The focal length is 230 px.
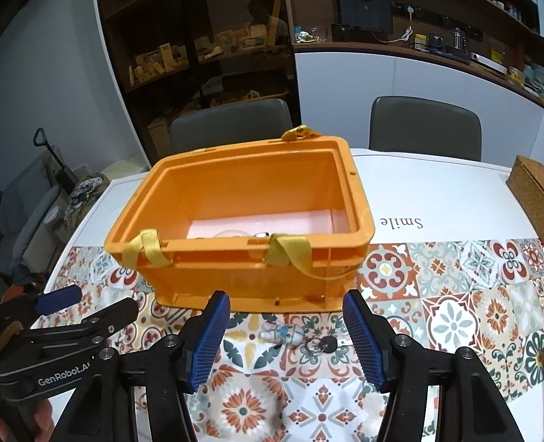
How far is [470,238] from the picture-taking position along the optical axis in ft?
1.014

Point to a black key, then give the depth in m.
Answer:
(328, 345), 0.244 m

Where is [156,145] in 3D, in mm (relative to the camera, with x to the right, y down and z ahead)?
(-656, -437, 1164)

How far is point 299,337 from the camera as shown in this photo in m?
0.241

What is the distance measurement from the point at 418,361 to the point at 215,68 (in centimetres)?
157.3

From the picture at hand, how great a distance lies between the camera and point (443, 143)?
1.609 feet

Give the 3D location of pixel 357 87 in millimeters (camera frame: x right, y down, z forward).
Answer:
(323, -528, 760)

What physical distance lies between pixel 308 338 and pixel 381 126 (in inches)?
20.05

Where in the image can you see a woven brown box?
[543, 206]

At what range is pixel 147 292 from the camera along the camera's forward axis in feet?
1.121

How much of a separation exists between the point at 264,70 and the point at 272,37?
39.0 centimetres

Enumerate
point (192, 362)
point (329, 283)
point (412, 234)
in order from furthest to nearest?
point (412, 234)
point (329, 283)
point (192, 362)

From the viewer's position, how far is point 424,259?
0.304m

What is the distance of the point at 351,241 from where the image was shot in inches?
6.94

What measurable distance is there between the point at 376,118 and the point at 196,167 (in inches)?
17.36

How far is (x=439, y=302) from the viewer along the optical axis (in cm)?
24.9

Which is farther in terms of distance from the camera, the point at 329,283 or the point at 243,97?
the point at 243,97

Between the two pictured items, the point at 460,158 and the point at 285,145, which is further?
the point at 460,158

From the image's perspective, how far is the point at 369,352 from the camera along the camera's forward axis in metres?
0.075
